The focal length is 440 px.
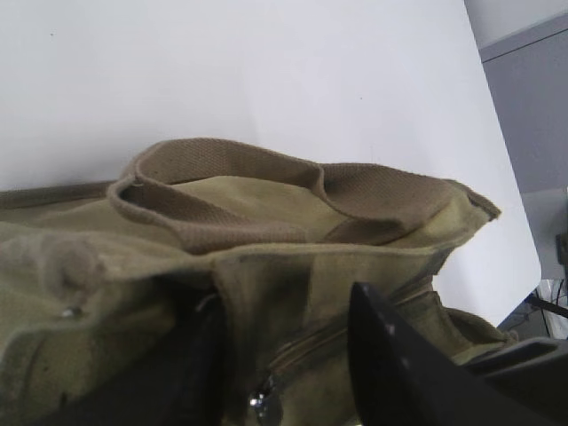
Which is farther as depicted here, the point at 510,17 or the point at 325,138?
the point at 510,17

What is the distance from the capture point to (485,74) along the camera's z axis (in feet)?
2.25

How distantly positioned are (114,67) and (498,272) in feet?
1.70

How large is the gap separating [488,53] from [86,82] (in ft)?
1.96

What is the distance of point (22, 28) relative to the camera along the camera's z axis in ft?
0.91

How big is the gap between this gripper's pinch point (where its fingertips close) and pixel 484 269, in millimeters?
510

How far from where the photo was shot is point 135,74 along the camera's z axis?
0.32 meters

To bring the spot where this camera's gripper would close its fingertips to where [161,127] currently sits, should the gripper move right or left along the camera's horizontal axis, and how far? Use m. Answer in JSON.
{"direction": "left", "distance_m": 0.092}

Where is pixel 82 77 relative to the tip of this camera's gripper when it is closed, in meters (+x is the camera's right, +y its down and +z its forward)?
(-0.137, -0.116, 0.174)

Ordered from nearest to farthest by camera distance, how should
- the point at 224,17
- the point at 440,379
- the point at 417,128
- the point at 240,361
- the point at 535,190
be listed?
1. the point at 440,379
2. the point at 240,361
3. the point at 224,17
4. the point at 417,128
5. the point at 535,190

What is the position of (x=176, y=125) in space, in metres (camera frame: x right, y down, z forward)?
(-0.081, -0.055, 0.329)

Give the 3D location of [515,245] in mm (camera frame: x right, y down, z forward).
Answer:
(323, 65, 615)

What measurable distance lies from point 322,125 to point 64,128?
22.8 centimetres

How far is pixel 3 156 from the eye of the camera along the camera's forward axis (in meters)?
0.26

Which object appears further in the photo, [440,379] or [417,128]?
[417,128]

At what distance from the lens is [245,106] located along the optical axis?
37.0cm

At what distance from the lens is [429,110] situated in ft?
1.75

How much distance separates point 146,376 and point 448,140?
0.54 metres

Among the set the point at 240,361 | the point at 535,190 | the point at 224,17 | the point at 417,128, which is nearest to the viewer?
the point at 240,361

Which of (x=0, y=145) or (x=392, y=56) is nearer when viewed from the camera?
(x=0, y=145)

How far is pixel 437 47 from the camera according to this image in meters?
0.56

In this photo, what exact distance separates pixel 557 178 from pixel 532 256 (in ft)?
0.47

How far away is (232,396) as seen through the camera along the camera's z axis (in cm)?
11.0

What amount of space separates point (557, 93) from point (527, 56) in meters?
0.07

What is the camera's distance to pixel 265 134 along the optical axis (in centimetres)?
37.9

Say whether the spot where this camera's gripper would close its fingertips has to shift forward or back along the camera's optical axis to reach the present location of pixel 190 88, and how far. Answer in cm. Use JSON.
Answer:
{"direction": "forward", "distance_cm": 22.1}

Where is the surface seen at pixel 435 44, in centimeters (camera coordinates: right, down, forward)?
(19.3, -19.6, 56.1)
